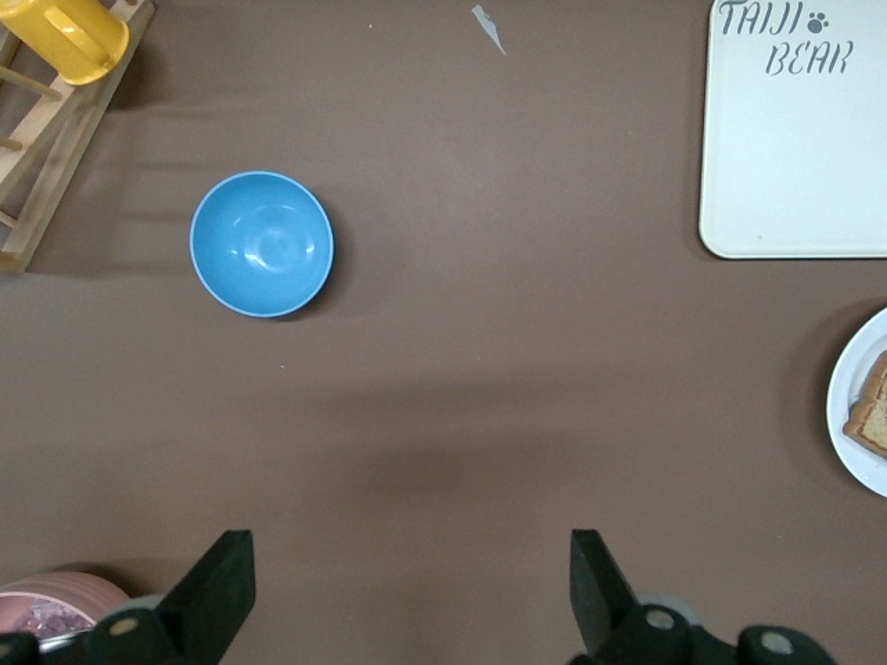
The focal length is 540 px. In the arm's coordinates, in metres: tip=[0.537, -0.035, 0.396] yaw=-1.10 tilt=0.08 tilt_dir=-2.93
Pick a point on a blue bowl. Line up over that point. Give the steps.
Blue bowl: pixel (259, 229)
Where the gripper would land: (445, 336)
Gap right in the image ≈ -0.181 m
Gap up in the image ≈ 0.112 m
Image right, in the arm's axes = (cos(yaw), sin(yaw)) = (cos(-1.10), sin(-1.10)) = (0.454, -0.891)
Image up, in the arm's axes = (-sin(yaw), cos(yaw)) = (0.891, 0.454)
Move = gap right * image right + gap up * image up = -0.181 * (0.454, -0.891) + 0.112 * (0.891, 0.454) = (0.018, 0.212) m
Goal = tip + move = (0.537, -0.035) + (0.018, 0.212) = (0.555, 0.177) m
Distance to move = sqrt(0.018^2 + 0.212^2) = 0.213 m
Lined up to begin with (within 0.02 m)? 0.213 >= 0.02, so no
